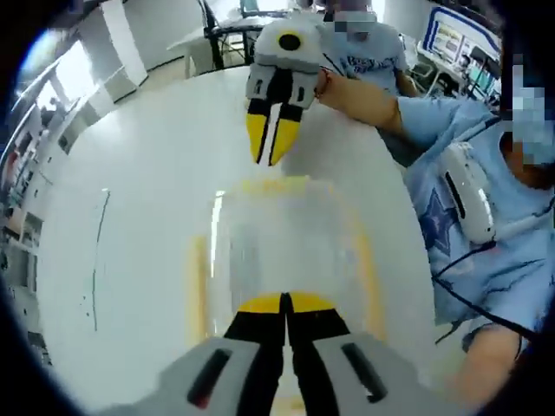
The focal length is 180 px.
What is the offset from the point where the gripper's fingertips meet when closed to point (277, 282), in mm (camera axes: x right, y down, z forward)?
(-3, 36, 72)

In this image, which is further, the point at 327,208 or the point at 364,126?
the point at 364,126

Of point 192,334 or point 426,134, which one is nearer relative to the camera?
point 192,334

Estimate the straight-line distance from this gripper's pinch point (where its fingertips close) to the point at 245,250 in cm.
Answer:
9.7

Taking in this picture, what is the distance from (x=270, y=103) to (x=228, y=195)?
135 millimetres

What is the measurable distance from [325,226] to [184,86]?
0.590m

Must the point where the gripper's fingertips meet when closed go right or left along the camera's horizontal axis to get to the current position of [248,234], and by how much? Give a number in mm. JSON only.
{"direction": "left", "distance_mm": 39}

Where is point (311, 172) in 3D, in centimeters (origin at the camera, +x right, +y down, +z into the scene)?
(4.3, -5.0, 26.3)

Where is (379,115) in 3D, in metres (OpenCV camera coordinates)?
(0.200, -0.189, 0.304)

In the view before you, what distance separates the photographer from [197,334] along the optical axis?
16.3 cm

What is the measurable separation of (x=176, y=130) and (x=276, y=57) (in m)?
0.273

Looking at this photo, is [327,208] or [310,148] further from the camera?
[310,148]

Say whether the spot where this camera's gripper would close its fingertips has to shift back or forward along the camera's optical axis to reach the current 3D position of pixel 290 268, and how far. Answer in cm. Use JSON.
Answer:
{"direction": "forward", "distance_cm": 7.9}

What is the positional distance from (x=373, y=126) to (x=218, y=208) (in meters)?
0.337

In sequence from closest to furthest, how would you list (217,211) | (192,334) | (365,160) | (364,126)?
1. (192,334)
2. (217,211)
3. (365,160)
4. (364,126)

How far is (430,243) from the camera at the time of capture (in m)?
0.220

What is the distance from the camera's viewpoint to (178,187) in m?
0.253

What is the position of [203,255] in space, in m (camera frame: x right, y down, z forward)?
(-0.099, 0.060, 0.208)

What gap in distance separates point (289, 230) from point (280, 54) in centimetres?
21.3

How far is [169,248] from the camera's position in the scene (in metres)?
0.210

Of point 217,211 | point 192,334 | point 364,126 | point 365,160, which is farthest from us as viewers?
point 364,126

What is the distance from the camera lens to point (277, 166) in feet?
0.875

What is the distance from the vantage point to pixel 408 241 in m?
0.217

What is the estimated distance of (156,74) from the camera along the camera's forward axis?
246.4cm

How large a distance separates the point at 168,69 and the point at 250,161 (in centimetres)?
427.4

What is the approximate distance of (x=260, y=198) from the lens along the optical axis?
0.244 m

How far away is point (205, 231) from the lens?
0.730 ft
